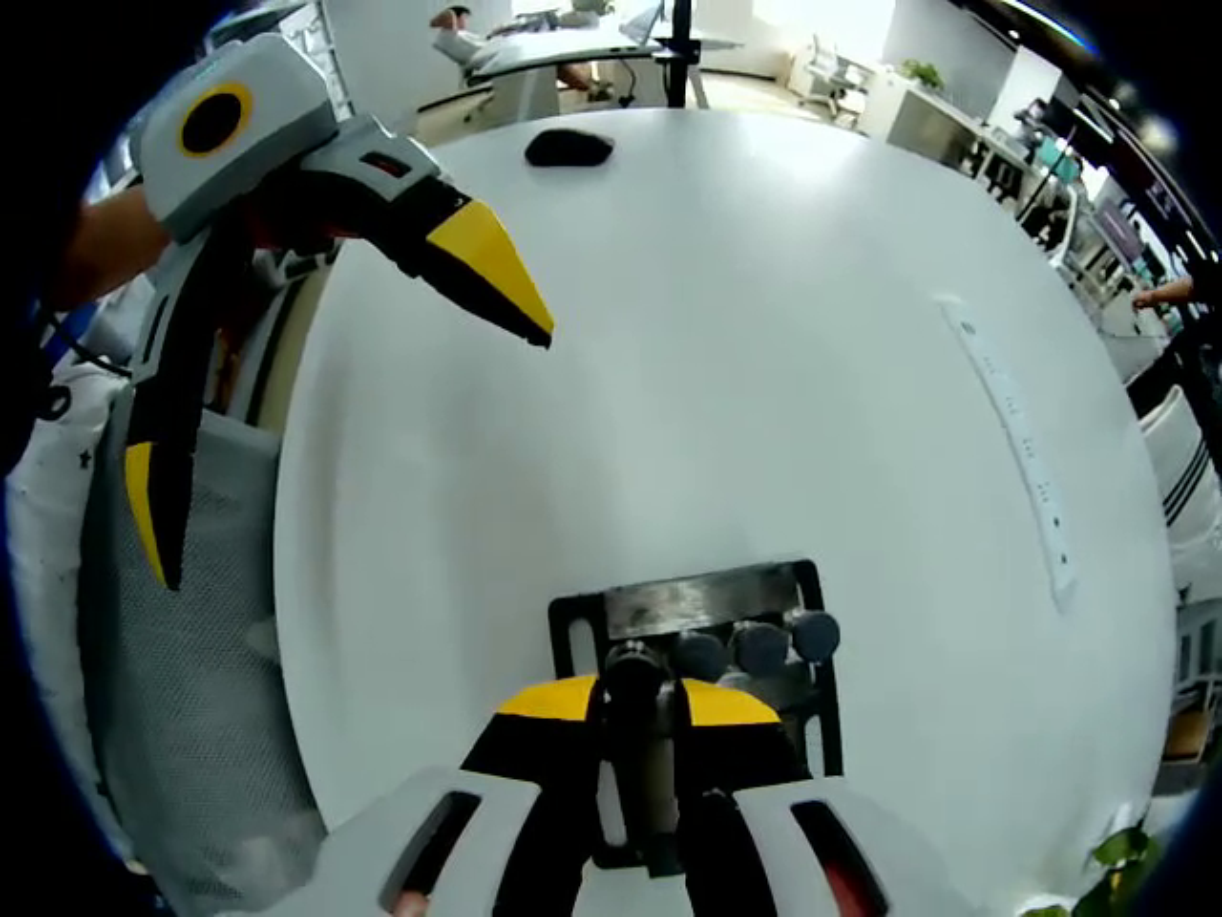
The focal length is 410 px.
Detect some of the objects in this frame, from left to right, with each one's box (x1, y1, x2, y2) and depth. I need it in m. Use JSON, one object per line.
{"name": "white office desk", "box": [275, 111, 1174, 906], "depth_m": 0.241}
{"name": "black computer mouse", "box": [525, 128, 615, 166], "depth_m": 0.312}

